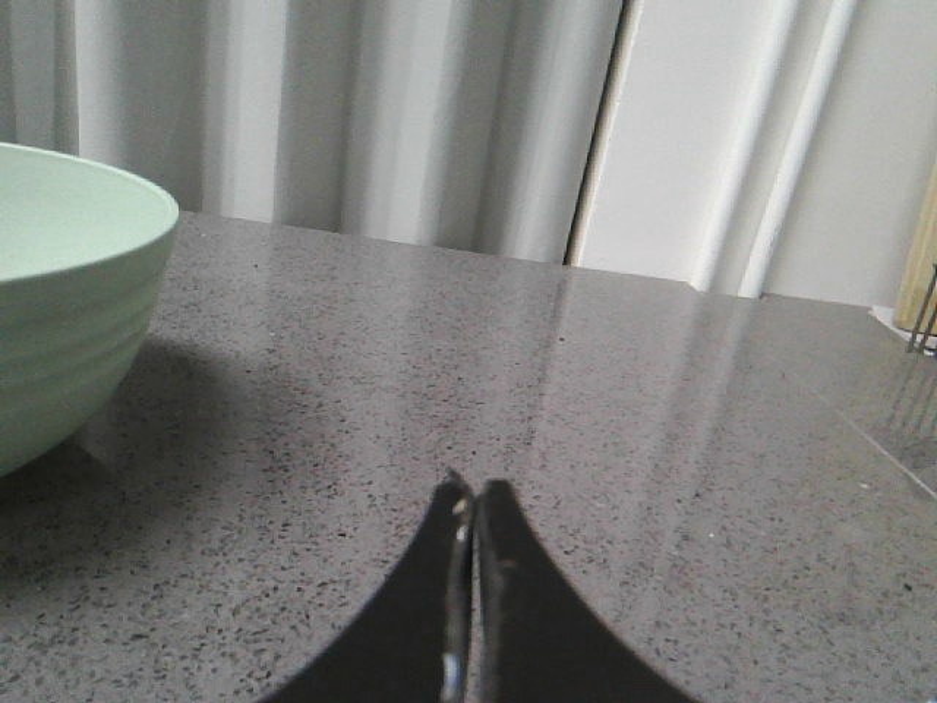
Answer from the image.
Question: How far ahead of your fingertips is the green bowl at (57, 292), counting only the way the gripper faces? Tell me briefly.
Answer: Something like 88 millimeters.

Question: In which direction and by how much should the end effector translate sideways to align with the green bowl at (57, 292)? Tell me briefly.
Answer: Something like 111 millimeters to the left.

